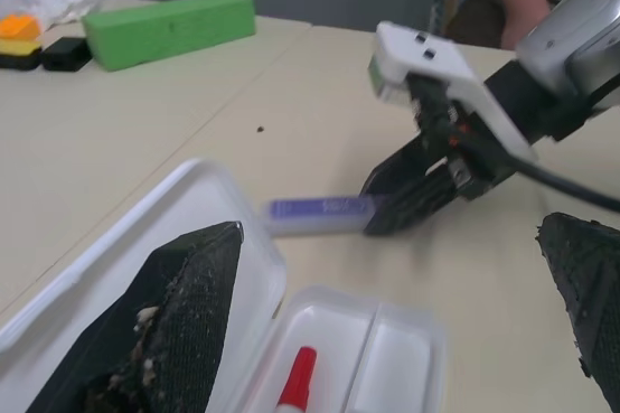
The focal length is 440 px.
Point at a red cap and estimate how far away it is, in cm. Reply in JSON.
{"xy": [294, 395], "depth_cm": 20.0}
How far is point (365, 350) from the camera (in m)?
0.229
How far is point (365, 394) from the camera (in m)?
0.213
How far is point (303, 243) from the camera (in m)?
0.286
